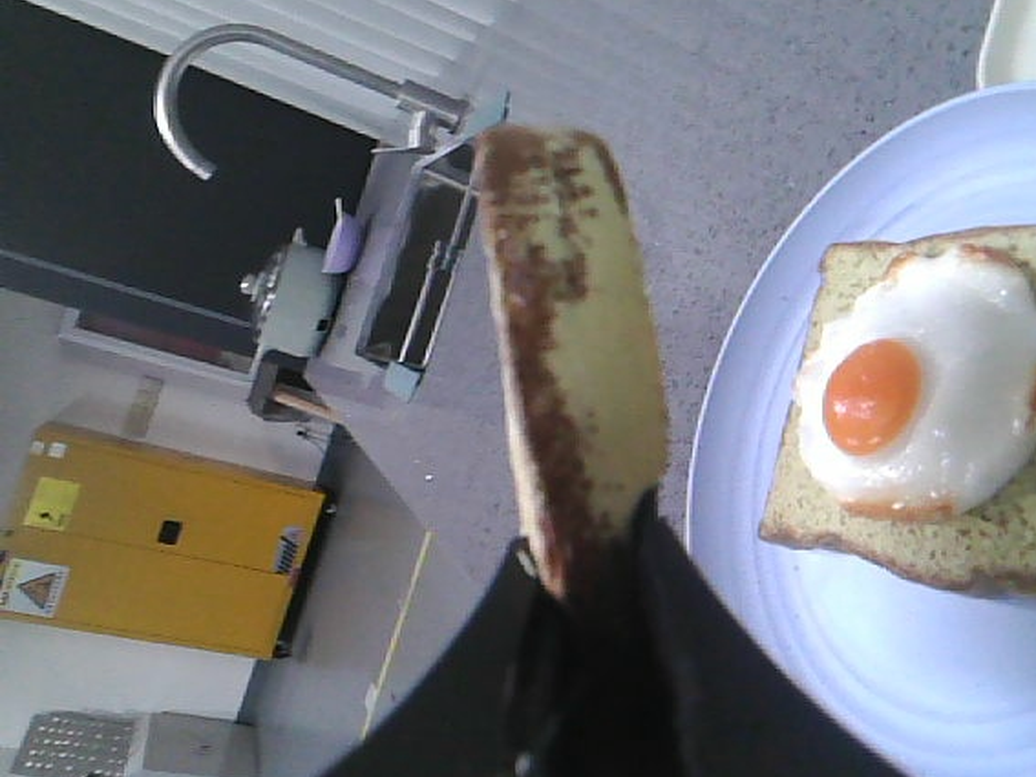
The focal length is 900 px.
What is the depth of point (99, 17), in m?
1.674
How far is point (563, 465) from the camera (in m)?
0.103
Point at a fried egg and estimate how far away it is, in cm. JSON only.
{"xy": [927, 388], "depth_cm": 26.3}
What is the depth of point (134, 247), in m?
1.927
